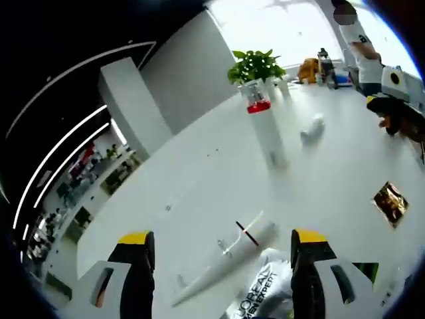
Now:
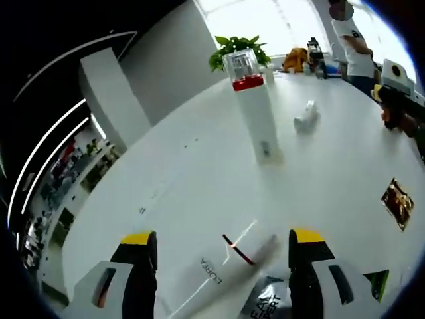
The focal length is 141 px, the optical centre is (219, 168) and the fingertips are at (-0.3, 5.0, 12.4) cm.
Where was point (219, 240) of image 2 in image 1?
[232, 228]
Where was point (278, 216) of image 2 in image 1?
[281, 214]
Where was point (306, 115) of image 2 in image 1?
[312, 129]
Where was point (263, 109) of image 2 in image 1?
[271, 126]
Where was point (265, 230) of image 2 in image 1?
[268, 220]
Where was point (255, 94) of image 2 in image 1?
[264, 116]
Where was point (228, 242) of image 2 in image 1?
[240, 227]
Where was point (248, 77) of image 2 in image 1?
[258, 102]
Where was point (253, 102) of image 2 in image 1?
[263, 122]
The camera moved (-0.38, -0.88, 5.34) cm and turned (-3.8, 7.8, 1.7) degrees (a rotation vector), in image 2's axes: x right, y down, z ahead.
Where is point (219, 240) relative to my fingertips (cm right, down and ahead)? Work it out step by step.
Match in image 1: (232, 228)
Lens distortion: too large to triangulate
Depth by eye ≈ 15.1 cm
Right of the camera ≈ 0.0 cm
Down from the camera ≈ 8.5 cm
From the fingertips = (right, down, depth) - fingertips = (0.0, 8.5, 15.1) - (-0.3, 5.0, 12.4) = (0.3, 3.5, 2.7) cm
If I closed now, would that point be between the fingertips? no
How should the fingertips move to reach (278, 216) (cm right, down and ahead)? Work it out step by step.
Match in image 1: (281, 214)
Lens distortion: noticeable, but triangulation still works here
Corrected for the turn = (281, 214) rotated by (3.8, -7.8, -1.7) degrees = (259, 200)
Shift in x = 259 - 278 = -19 px
Pixels from centre = 259 - 219 = 40 px
Depth = (focal length · move right - pixels from centre · move ahead) / shift = (141 · (-0.38) - 40 · 5.34) / (-19) = (-53.58 - 213.6) / (-19) = -267.18 / (-19) = 14.1 cm
Right of the camera ≈ 6.6 cm
Down from the camera ≈ 5.4 cm
From the fingertips = (right, down, depth) - fingertips = (6.6, 5.4, 14.1) - (-0.3, 5.0, 12.4) = (6.9, 0.4, 1.7) cm
If I closed now, would that point be between the fingertips? no
